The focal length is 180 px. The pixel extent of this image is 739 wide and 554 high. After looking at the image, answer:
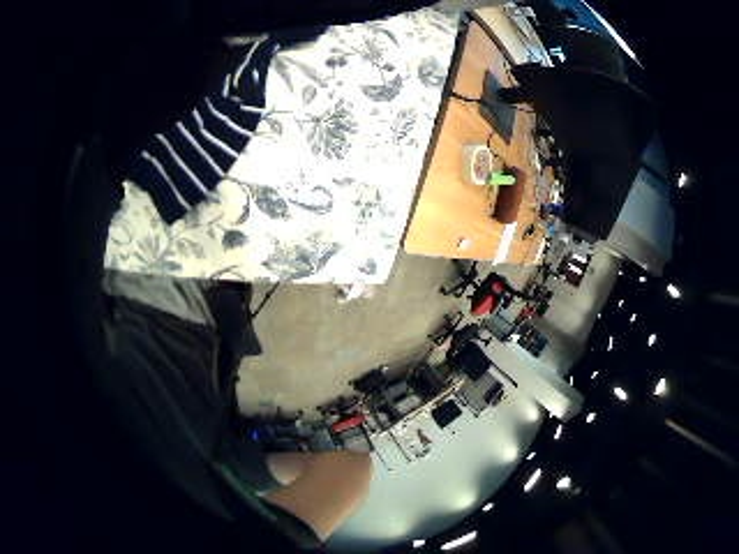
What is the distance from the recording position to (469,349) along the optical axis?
9.373 feet

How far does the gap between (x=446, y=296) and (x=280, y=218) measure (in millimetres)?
3006

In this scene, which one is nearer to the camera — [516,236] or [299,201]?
[299,201]

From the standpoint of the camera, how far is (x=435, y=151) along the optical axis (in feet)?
1.135

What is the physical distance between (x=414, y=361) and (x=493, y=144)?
4.022 metres

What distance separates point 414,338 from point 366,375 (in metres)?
1.064

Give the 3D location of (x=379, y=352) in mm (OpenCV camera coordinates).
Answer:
(103, 1549, 2549)

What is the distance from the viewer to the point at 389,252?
0.335 m

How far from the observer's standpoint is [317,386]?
2.244 meters

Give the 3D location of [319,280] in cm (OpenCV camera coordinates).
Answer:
(-8.9, 4.7, 29.0)

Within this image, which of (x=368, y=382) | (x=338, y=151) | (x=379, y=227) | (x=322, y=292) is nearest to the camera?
(x=338, y=151)

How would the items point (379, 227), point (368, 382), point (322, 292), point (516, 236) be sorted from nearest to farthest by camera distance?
point (379, 227), point (516, 236), point (322, 292), point (368, 382)

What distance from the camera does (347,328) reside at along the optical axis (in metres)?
2.005

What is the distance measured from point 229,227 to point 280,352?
2.062 meters

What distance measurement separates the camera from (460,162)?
1.279 feet

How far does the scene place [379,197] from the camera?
27.7 cm

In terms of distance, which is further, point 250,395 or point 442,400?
point 442,400

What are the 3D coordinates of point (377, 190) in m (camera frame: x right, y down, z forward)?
(0.007, -0.097, 0.269)

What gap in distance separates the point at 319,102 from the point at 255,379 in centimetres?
272.6

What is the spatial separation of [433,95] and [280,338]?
2.099 metres

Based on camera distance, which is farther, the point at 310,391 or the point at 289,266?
the point at 310,391

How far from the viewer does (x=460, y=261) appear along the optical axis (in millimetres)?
2529

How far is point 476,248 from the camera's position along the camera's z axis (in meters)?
0.591
